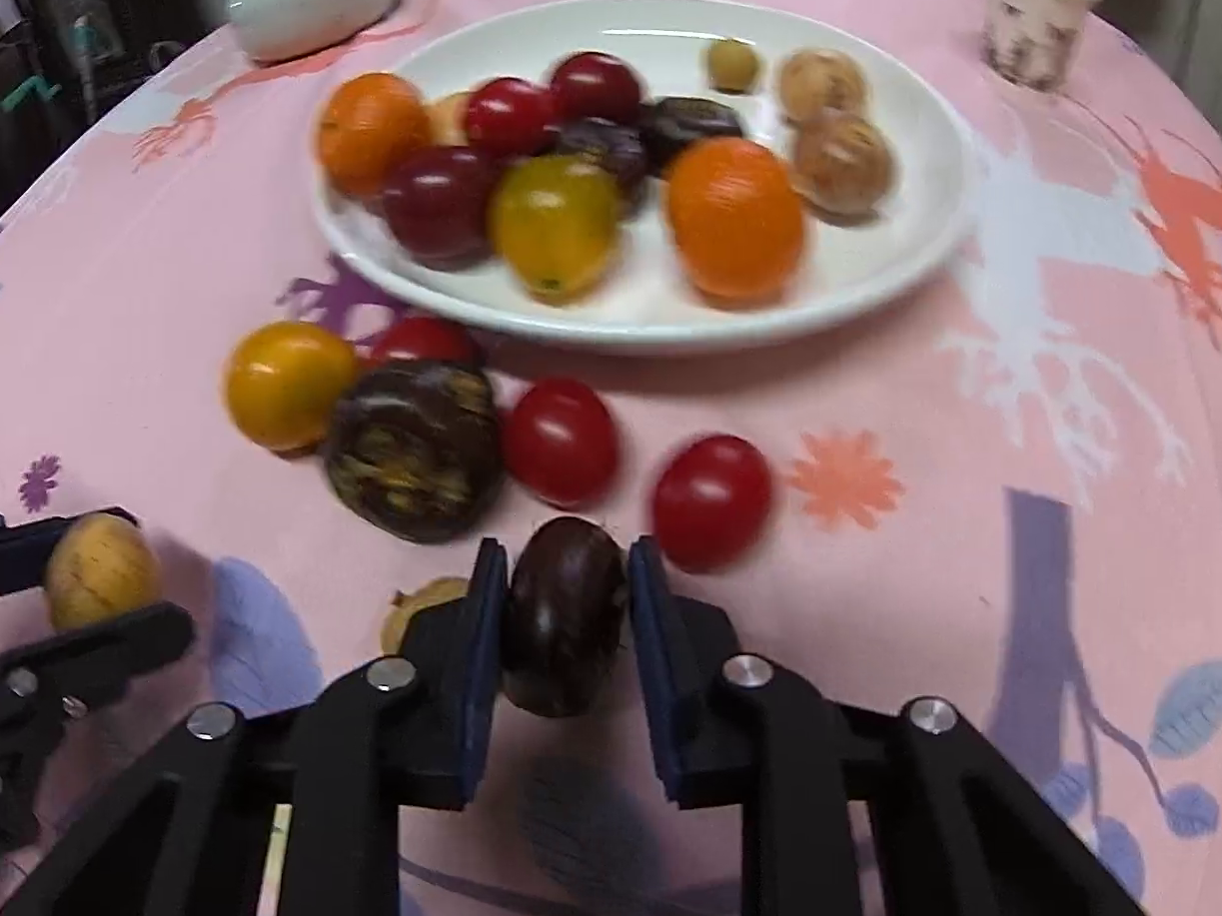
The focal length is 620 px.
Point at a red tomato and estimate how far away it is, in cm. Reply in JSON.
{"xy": [715, 490], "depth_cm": 13.1}
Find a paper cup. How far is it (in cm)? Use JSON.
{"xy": [1026, 35], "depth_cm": 22.4}
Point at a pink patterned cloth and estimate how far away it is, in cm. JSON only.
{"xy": [1076, 499], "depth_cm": 13.4}
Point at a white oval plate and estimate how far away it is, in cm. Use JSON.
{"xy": [648, 301], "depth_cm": 18.5}
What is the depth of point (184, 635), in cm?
12.1
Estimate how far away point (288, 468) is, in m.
0.174
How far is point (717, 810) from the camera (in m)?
0.110
